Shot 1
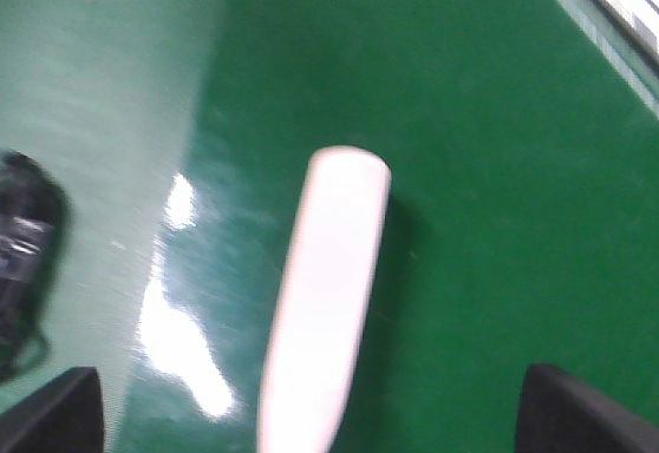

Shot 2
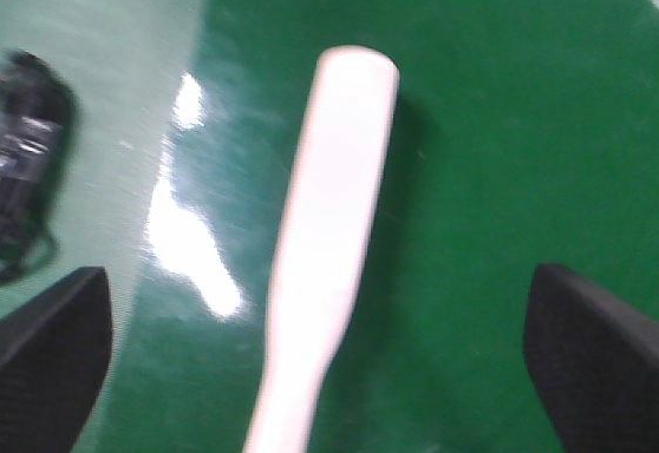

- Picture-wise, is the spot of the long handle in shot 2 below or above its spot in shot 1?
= above
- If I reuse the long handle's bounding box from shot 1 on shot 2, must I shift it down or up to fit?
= up
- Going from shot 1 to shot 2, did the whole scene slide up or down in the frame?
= up
